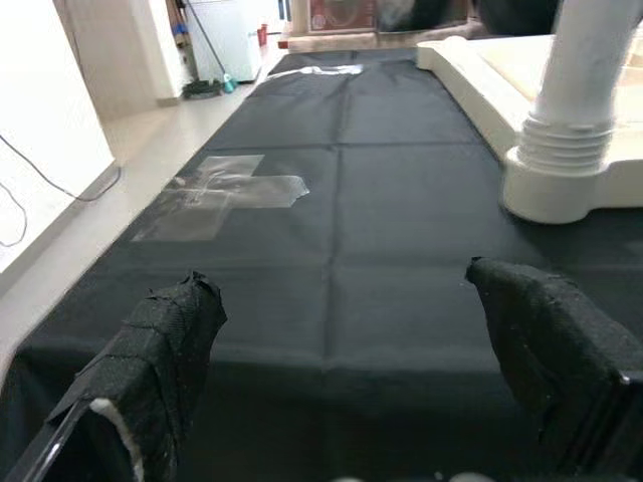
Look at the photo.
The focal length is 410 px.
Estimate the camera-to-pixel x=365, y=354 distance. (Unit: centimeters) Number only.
19
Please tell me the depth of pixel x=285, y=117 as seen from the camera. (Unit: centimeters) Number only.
50
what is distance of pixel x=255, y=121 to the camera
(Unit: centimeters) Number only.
50
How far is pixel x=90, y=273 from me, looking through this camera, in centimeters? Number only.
25
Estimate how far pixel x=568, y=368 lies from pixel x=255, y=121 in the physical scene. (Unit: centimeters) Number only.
48
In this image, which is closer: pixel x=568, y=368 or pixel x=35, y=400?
pixel x=568, y=368
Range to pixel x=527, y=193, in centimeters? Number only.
26
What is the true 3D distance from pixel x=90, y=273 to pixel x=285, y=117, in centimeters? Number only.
32
